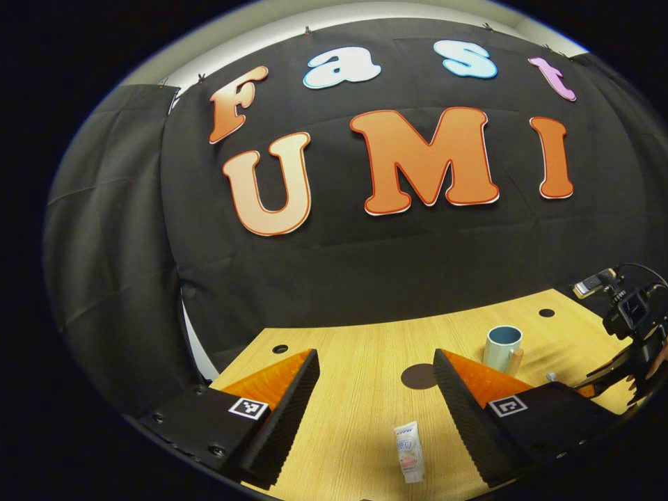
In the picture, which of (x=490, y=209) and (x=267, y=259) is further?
(x=267, y=259)

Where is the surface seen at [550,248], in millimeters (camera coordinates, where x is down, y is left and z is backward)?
(-9, -600, -402)

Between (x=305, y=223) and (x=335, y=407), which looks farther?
(x=305, y=223)

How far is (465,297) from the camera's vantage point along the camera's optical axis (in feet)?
1.840

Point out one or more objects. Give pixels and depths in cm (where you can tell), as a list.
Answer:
- toothpaste tube (410,451)
- dark round coaster (417,376): 38.2 cm
- pale blue cup (502,347): 28.6 cm

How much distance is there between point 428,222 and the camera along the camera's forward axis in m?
0.522

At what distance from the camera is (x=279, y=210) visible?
615 millimetres

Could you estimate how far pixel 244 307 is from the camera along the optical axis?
751 millimetres

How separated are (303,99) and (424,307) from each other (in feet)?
2.696

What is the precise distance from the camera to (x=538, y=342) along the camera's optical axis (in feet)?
0.999

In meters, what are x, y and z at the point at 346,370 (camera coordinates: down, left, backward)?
(0.329, -0.017, -0.467)

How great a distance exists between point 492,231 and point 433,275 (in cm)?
22.2

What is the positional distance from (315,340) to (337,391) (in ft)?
0.831

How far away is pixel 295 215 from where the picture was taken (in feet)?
1.981

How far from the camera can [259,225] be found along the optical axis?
642mm

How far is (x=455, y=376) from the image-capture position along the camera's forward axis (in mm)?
89

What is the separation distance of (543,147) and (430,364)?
0.712 meters
